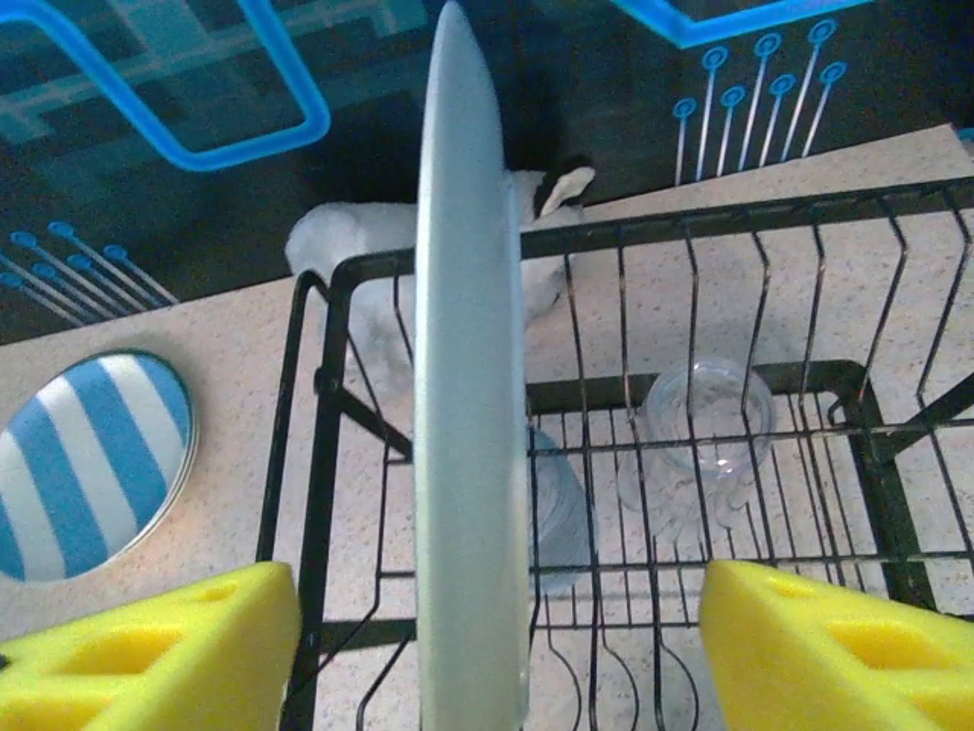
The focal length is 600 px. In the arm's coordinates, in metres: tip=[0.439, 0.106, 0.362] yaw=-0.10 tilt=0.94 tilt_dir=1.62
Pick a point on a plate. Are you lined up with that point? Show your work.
Plate: at (469, 383)
Where the gripper would land if it went straight down: (498, 593)
Gap right in the picture ≈ 0.003 m
Gap up in the picture ≈ 0.021 m
Picture right, in the arm's axes = (cos(yaw), sin(yaw)) = (cos(-0.10), sin(-0.10)) = (0.995, -0.100)
Picture up, in the arm's axes = (-sin(yaw), cos(yaw)) = (0.100, 0.995)
Move = gap right * picture right + gap up * picture up = 0.003 * (0.995, -0.100) + 0.021 * (0.100, 0.995) = (0.005, 0.021) m
Target = tip + move = (0.439, 0.106) + (0.005, 0.021) = (0.444, 0.127) m
Length of the move = sqrt(0.005^2 + 0.021^2) = 0.022 m
Lined up (within 0.02 m)? 0.022 >= 0.02, so no
